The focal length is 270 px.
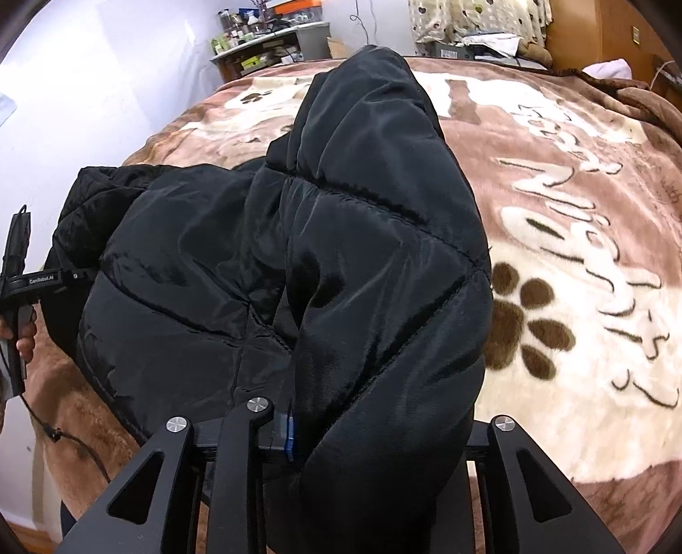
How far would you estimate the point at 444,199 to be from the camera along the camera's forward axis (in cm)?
8.0

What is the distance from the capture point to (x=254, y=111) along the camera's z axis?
0.632 metres

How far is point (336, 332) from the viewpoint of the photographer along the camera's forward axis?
7.7 cm

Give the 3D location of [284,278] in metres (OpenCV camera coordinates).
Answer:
(-0.030, 0.000, 0.141)

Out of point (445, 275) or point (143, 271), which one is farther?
point (143, 271)

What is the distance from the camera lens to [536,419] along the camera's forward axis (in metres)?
0.153

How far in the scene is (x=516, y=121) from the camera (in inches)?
15.66

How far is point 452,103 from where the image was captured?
0.468 meters

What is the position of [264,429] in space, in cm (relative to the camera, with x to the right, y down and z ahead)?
(-2.3, 4.5, 6.9)

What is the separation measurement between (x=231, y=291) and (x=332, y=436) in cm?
10.8

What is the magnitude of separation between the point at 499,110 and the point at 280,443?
66.0 centimetres

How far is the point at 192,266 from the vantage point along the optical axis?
14.9 cm

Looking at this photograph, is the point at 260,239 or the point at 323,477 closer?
the point at 323,477

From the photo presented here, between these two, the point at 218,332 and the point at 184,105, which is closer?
the point at 218,332

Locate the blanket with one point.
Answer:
[582,276]

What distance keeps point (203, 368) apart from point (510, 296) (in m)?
0.250

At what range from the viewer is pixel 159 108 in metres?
1.122

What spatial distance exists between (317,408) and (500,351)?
184 mm
